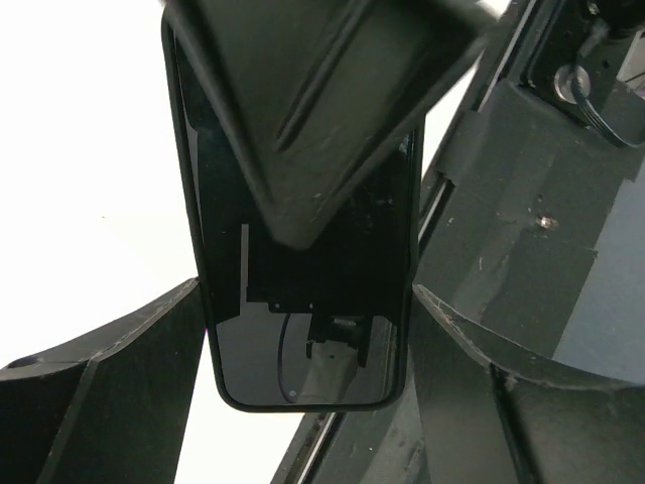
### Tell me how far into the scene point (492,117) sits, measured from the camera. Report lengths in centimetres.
~28.7 cm

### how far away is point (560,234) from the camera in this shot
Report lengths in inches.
~11.8 in

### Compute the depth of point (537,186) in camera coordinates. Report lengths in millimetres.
~295 mm

